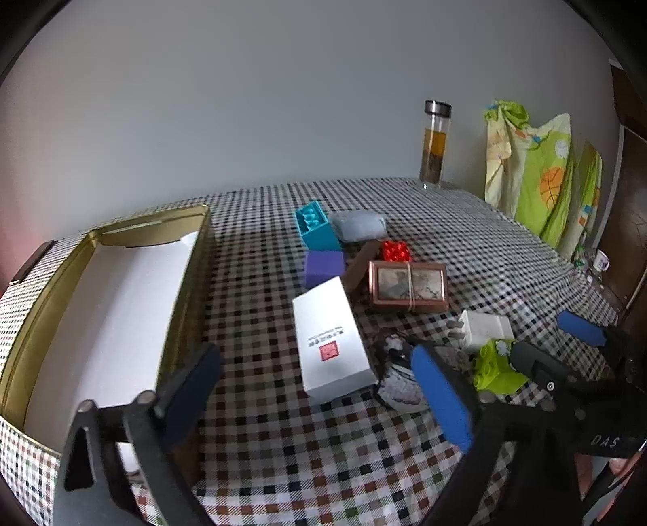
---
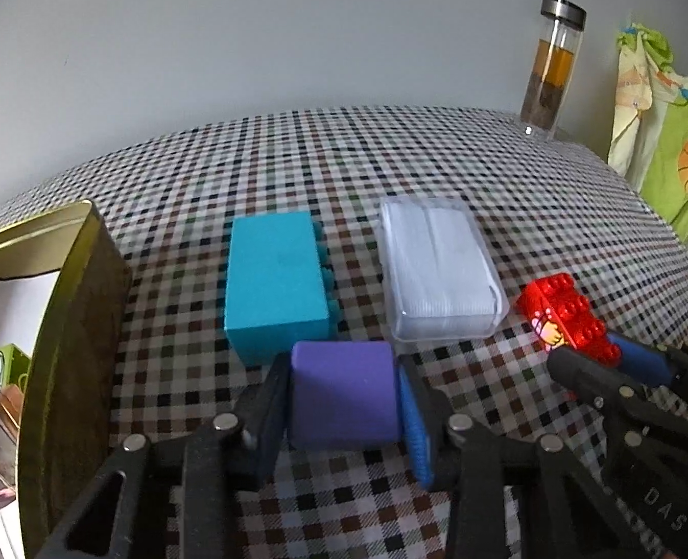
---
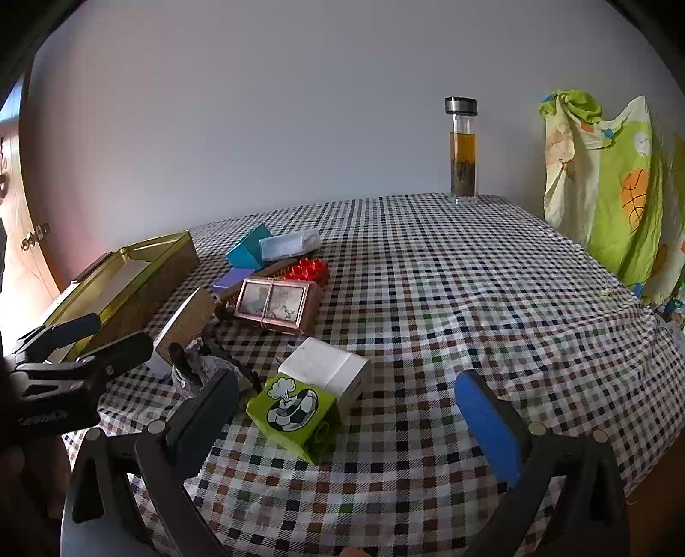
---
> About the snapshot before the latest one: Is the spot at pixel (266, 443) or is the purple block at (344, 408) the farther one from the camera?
The purple block at (344, 408).
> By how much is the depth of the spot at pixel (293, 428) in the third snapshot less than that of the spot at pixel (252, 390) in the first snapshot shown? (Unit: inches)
1.5 inches.
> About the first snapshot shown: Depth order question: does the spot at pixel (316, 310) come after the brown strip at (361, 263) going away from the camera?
No.
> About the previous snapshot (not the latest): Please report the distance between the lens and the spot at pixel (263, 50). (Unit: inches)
10.1 inches.
